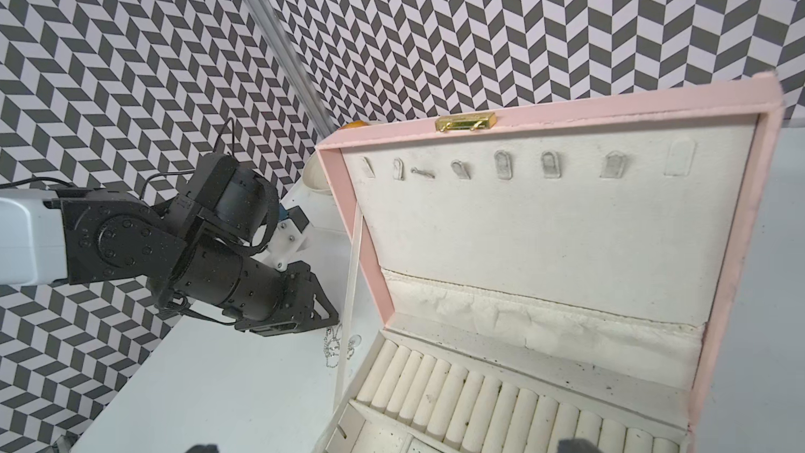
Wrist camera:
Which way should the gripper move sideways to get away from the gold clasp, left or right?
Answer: left
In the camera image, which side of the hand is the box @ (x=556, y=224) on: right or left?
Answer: right
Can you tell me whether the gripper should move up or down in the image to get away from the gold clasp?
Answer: down
